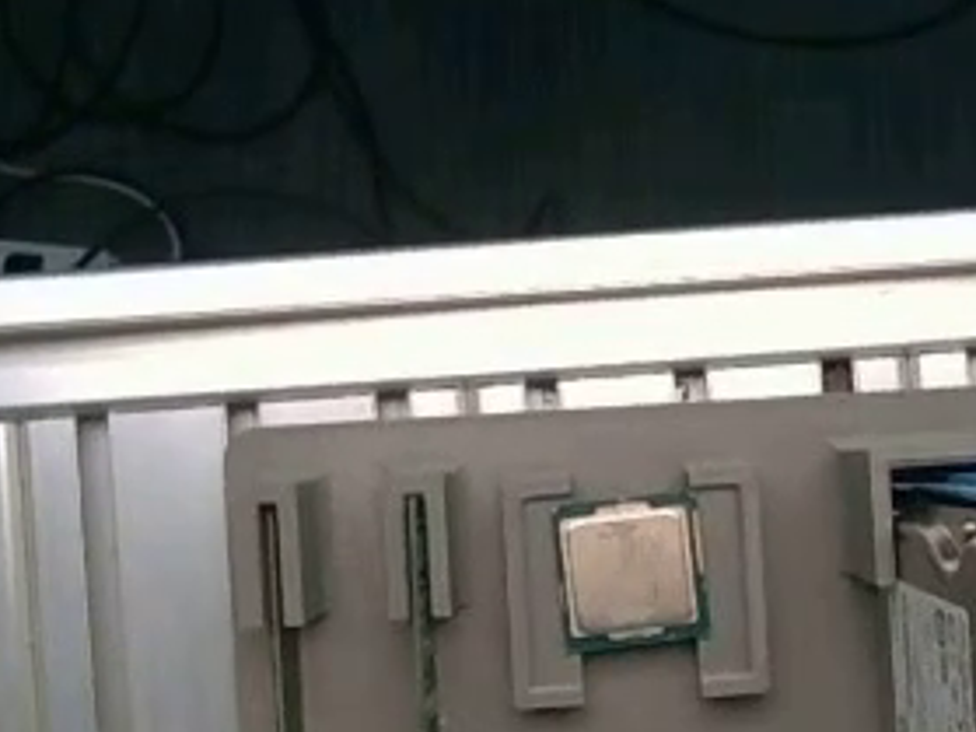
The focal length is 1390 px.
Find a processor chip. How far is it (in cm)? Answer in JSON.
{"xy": [634, 593], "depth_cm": 35.1}
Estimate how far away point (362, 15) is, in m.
1.191
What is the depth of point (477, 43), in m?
1.194
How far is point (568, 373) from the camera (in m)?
0.372
